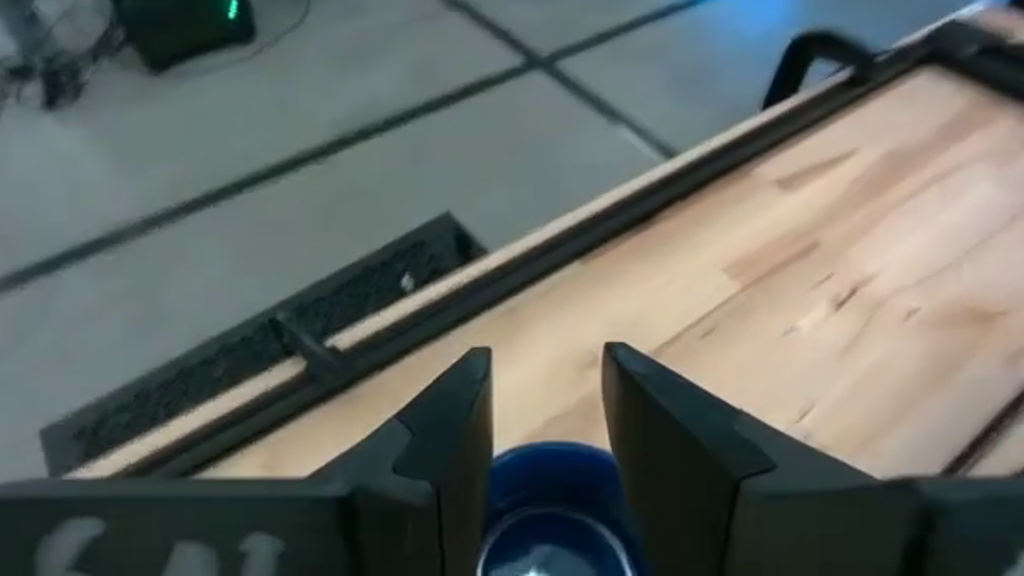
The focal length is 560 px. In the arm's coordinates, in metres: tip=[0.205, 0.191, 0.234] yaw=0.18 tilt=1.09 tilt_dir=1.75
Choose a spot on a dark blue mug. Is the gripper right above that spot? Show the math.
Dark blue mug: at (559, 514)
Spot straight below the gripper: below the image
Error right in the image ≈ 0.022 m
Error up in the image ≈ 0.038 m
Image right, in the arm's axes = (cos(yaw), sin(yaw)) = (cos(0.18), sin(0.18)) = (0.984, 0.179)
Image up, in the arm's axes = (-sin(yaw), cos(yaw)) = (-0.179, 0.984)
Move = error right × image right + error up × image up = 0.022 × (0.984, 0.179) + 0.038 × (-0.179, 0.984) = (0.015, 0.041) m
Target = tip + move = (0.205, 0.191) + (0.015, 0.041) = (0.220, 0.232) m
Length of the move = √(0.015² + 0.041²) = 0.044 m
Lined up (within 0.02 m)? 0.044 ≥ 0.02, so no
